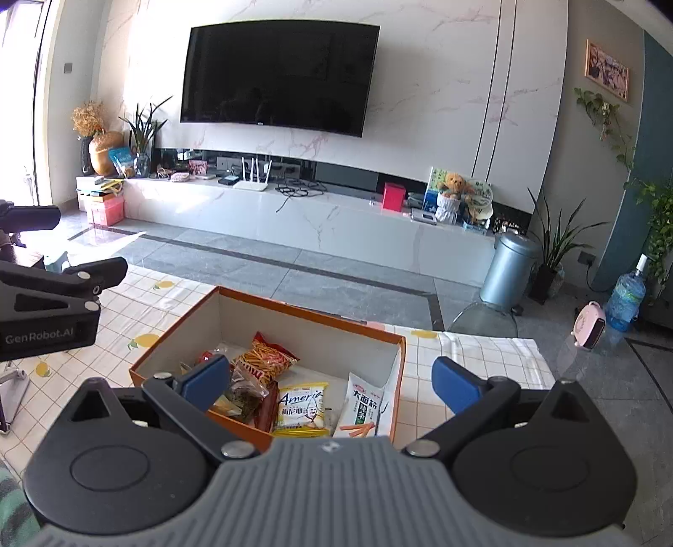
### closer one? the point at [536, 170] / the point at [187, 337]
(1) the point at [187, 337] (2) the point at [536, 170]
(1)

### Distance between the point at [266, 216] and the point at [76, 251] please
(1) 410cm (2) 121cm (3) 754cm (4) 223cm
(2)

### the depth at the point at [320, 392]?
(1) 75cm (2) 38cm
(2)

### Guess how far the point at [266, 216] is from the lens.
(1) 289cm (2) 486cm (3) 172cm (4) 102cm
(3)

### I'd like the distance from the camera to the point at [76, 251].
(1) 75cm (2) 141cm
(2)

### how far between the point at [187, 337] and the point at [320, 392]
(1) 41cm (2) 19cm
(2)

